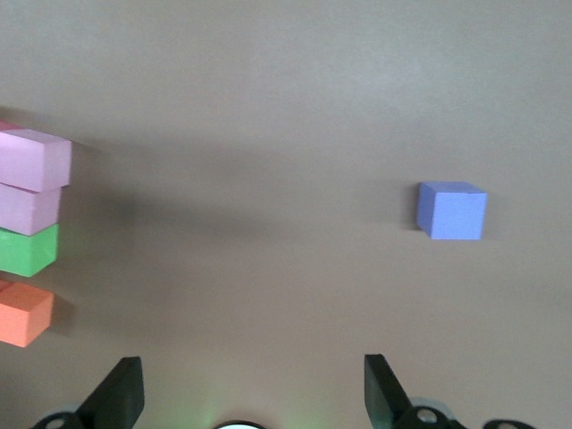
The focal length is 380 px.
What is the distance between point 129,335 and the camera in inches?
23.14

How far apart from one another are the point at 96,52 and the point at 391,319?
545 millimetres

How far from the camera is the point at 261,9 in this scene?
1.488 ft

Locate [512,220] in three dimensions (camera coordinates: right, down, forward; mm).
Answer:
(305, 8, 510)

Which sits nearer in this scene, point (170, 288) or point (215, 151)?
point (215, 151)

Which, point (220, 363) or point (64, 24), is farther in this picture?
point (220, 363)

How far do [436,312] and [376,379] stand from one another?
0.47 metres

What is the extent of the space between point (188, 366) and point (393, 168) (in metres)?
0.44

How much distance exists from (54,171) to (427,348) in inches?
23.04

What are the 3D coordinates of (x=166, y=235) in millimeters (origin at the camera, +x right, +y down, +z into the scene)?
(-172, 31, 540)

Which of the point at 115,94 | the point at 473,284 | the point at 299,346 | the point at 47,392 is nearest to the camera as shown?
the point at 115,94

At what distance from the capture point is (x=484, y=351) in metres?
0.57

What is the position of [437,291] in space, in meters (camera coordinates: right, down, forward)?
(0.218, 0.111, 0.543)

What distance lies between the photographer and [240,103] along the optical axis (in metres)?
0.48

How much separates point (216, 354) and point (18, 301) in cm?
30.0

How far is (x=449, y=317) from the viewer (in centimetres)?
55.3

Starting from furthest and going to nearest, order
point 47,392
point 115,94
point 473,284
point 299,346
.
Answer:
point 47,392 → point 299,346 → point 473,284 → point 115,94

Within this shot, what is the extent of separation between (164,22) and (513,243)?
0.54m

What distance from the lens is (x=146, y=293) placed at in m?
0.57

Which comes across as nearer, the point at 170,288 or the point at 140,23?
the point at 140,23

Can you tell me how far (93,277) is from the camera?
1.848ft

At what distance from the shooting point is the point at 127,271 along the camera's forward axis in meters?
0.56

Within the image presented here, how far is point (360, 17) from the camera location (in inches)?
17.78
